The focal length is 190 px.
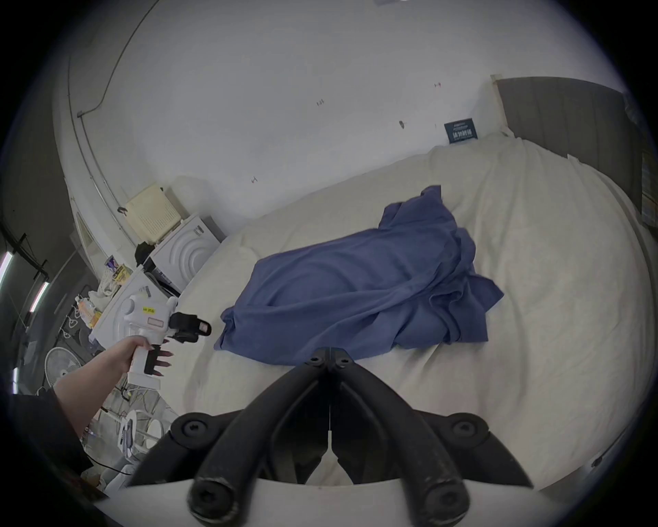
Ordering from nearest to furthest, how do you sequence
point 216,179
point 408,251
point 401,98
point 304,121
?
point 408,251, point 401,98, point 304,121, point 216,179

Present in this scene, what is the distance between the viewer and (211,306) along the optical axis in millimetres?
620

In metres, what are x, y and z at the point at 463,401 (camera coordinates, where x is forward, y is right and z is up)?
(0.149, 0.153, -0.156)

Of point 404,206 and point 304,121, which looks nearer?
point 404,206

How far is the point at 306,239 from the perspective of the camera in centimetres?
62.9

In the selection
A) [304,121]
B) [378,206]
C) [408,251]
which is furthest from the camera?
[304,121]

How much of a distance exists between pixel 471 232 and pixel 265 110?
1.196 meters

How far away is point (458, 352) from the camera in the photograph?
7.71 inches

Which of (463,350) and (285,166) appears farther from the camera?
(285,166)

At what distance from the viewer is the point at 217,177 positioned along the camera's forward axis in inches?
48.73

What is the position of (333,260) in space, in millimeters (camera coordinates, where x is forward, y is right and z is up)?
(399, 10, 6)

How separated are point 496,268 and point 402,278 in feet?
0.534

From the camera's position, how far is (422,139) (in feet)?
2.689

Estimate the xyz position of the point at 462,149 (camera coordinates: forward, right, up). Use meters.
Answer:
(0.633, 0.593, 0.505)

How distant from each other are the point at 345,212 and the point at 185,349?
733 millimetres

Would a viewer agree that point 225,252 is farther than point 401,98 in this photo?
Yes

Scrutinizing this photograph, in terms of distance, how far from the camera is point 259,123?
0.927m

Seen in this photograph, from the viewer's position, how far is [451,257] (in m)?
0.277

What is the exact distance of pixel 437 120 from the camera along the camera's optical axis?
727 mm

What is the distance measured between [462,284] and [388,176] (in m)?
0.641

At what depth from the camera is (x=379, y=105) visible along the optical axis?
761 millimetres

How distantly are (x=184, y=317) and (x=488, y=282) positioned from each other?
1.944ft

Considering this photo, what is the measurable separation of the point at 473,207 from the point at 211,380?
724 mm
